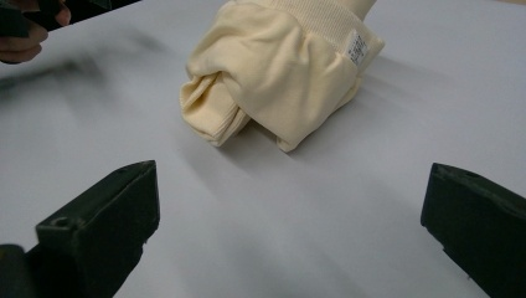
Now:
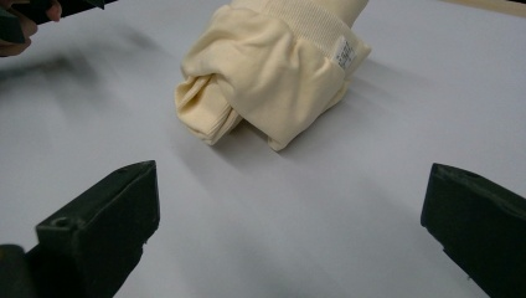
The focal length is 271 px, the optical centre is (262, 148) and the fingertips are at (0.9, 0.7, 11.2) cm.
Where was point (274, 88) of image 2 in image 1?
[283, 86]
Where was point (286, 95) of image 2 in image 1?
[296, 92]
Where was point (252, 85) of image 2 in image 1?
[260, 82]
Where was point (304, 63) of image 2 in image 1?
[314, 59]
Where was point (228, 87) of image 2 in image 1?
[235, 86]
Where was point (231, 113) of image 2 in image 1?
[238, 113]
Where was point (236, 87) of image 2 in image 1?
[243, 85]
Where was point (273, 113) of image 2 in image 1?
[282, 112]
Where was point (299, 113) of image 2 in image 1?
[310, 112]
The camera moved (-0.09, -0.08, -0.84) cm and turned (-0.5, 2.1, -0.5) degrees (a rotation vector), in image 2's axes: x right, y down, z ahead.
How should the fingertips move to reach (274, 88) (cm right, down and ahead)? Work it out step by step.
In image 1: (283, 86)
Lens distortion: small
Without the rotation = (283, 86) rotated by (0.5, -2.1, 0.5) degrees = (274, 84)
Disparity in y = 84 - 88 = -4 px, too small to triangulate
Depth ≈ 16.5 cm
Right of the camera = (x - centre x) × depth / focal length = (274 - 262) × 16.5 / 271 = 0.7 cm
Down from the camera = (y - centre y) × depth / focal length = (88 - 148) × 16.5 / 271 = -3.7 cm
From the fingertips = (right, down, depth) - fingertips = (0.7, -3.7, 16.5) - (0.9, 0.7, 11.2) = (-0.2, -4.4, 5.3) cm
Is that point where the fingertips would close? no
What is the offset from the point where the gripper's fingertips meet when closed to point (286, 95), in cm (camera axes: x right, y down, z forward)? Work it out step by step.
In image 1: (296, 92)
Lens distortion: small
Without the rotation = (296, 92) rotated by (0.5, -2.1, 0.5) degrees = (287, 90)
Disparity in y = 90 - 95 = -5 px, too small to triangulate
Depth ≈ 16.9 cm
Right of the camera = (x - centre x) × depth / focal length = (286 - 262) × 16.9 / 271 = 1.5 cm
Down from the camera = (y - centre y) × depth / focal length = (95 - 148) × 16.9 / 271 = -3.3 cm
From the fingertips = (right, down, depth) - fingertips = (1.5, -3.3, 16.9) - (0.9, 0.7, 11.2) = (0.6, -4.0, 5.7) cm
Is that point where the fingertips would close? no
